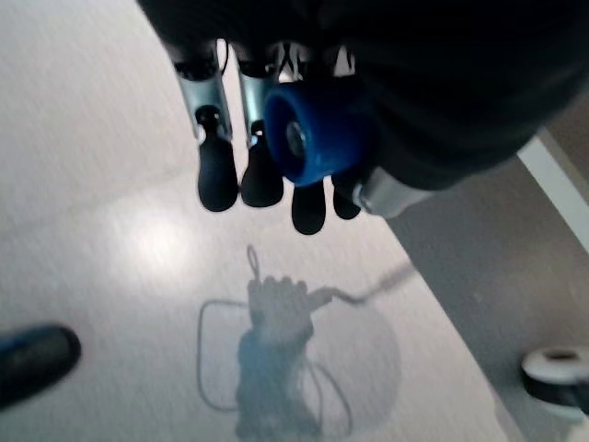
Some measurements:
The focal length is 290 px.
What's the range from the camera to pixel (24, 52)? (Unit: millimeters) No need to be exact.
420
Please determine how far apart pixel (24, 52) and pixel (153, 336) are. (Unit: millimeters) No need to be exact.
467
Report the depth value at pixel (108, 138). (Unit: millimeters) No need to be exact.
413
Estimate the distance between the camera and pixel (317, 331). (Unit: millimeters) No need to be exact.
402
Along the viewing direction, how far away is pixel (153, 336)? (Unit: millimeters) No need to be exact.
354
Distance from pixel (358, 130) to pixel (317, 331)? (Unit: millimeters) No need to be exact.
356
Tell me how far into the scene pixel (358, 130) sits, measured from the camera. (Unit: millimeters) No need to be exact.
85
